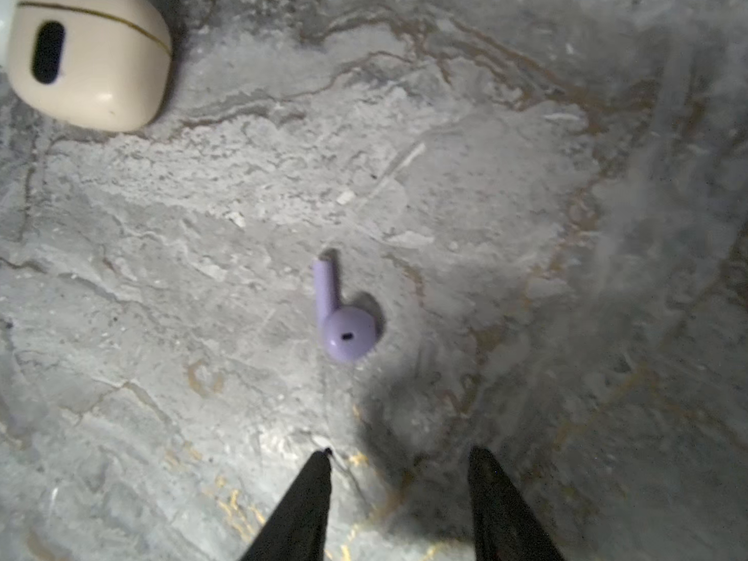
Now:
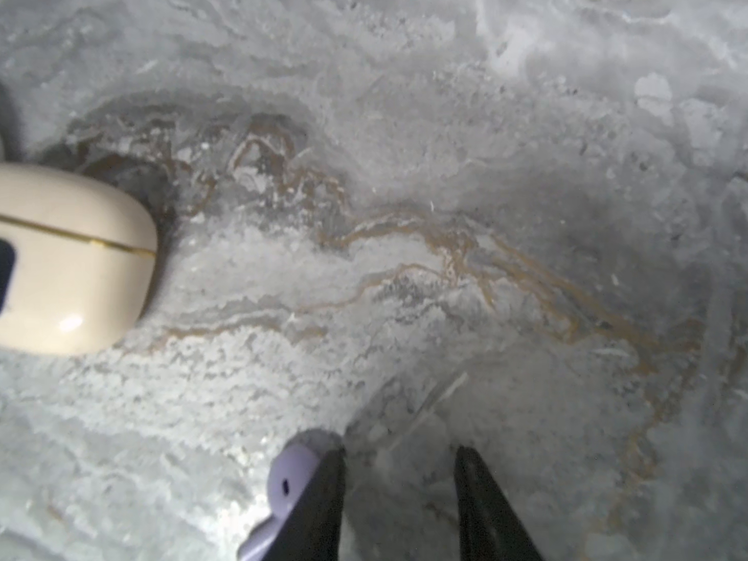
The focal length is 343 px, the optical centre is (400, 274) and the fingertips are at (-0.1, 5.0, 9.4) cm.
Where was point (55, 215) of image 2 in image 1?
[90, 0]
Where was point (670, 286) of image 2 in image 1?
[626, 50]
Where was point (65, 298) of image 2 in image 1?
[100, 65]
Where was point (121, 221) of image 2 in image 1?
[139, 9]
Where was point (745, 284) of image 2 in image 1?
[709, 40]
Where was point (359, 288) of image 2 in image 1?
[333, 76]
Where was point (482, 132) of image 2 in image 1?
out of view
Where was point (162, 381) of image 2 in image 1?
[179, 163]
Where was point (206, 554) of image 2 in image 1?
[213, 294]
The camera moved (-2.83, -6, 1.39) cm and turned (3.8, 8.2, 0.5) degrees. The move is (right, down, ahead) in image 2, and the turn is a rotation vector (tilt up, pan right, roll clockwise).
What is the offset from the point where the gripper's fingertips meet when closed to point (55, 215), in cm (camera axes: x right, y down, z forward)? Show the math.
Same point in image 1: (90, 0)
Lens distortion: small
With the camera's turn undone = (90, 0) rotated by (-3.8, -8.2, -0.5) degrees = (6, 0)
Disparity in y = 0 - 215 = -215 px
Pixels from centre = 0 - 274 = -274 px
Depth = (focal length × move down - pixels from centre × move ahead) / disparity = (343 × (-6) - (-274) × 1.39) / (-215) = (-2058 - (-380.86)) / (-215) = -1677.14 / (-215) = 7.8 cm
Right of the camera = (x - centre x) × depth / focal length = (55 - 400) × 7.8 / 343 = -7.8 cm
Down from the camera = (y - centre y) × depth / focal length = (215 - 274) × 7.8 / 343 = -1.3 cm
Offset = (right, down, depth) - fingertips = (-7.8, -1.3, 7.8) - (-0.1, 5.0, 9.4) = (-7.7, -6.3, -1.6) cm
Between the fingers? no
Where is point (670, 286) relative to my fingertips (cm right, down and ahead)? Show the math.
Same point in image 1: (626, 50)
Lens distortion: small
With the camera's turn undone = (626, 50) rotated by (-3.8, -8.2, -0.5) degrees = (553, 95)
Disparity in y = 95 - 286 = -191 px
Pixels from centre = 95 - 274 = -179 px
Depth = (focal length × move down - pixels from centre × move ahead) / disparity = (343 × (-6) - (-179) × 1.39) / (-191) = (-2058 - (-248.81)) / (-191) = -1809.19 / (-191) = 9.5 cm
Right of the camera = (x - centre x) × depth / focal length = (670 - 400) × 9.5 / 343 = 7.5 cm
Down from the camera = (y - centre y) × depth / focal length = (286 - 274) × 9.5 / 343 = 0.3 cm
Offset = (right, down, depth) - fingertips = (7.5, 0.3, 9.5) - (-0.1, 5.0, 9.4) = (7.6, -4.7, 0.1) cm
Between the fingers? no
